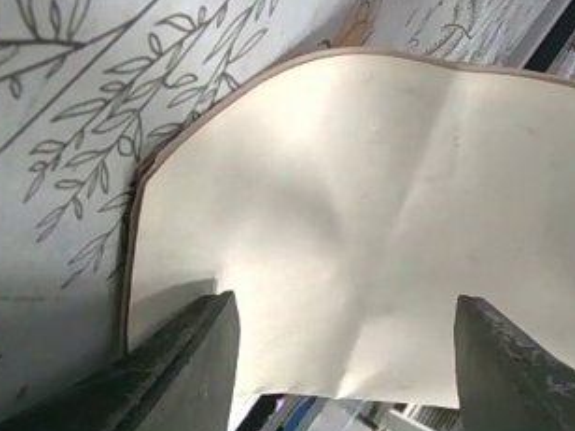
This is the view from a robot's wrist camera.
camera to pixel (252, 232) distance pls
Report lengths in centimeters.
About 13 centimeters from the camera.
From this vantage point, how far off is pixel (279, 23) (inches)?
Depth: 4 inches.
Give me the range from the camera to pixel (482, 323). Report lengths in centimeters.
Its depth is about 12 centimeters.
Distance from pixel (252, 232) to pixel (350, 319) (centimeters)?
approx 4 centimeters
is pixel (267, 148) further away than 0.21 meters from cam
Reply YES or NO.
NO.
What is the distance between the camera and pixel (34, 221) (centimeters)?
It's 8 centimeters away.
